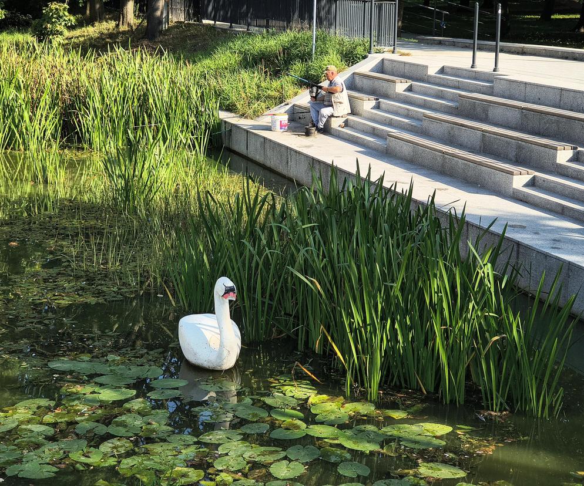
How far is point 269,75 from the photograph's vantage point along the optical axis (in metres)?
16.2

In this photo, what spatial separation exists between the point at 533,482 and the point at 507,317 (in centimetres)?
104

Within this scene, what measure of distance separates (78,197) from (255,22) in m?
16.4

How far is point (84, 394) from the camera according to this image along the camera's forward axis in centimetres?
458

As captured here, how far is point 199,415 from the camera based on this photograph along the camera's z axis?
14.6ft

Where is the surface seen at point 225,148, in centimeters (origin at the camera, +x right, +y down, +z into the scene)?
(-124, -176, 1400)

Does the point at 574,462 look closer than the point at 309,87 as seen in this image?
Yes

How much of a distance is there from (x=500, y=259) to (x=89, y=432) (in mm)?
4192

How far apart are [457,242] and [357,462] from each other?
1.51 m

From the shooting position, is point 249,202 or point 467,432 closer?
point 467,432

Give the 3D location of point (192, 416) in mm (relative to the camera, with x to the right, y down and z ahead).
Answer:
(-590, 1029, 4445)

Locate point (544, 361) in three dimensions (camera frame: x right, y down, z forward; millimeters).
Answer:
(1456, 686, 4328)

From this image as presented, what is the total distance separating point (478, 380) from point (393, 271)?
0.88 m

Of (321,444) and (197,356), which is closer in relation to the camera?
(321,444)

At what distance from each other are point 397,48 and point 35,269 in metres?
12.9

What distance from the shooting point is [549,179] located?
8570mm

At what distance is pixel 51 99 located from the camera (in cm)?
1195

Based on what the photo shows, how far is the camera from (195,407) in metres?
4.57

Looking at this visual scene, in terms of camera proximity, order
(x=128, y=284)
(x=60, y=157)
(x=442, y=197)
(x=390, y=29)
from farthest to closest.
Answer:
1. (x=390, y=29)
2. (x=60, y=157)
3. (x=442, y=197)
4. (x=128, y=284)

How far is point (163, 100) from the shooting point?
11305 millimetres

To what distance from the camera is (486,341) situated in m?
4.55

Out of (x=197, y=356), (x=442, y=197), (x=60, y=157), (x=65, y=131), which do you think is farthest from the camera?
(x=65, y=131)

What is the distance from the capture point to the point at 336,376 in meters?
5.05
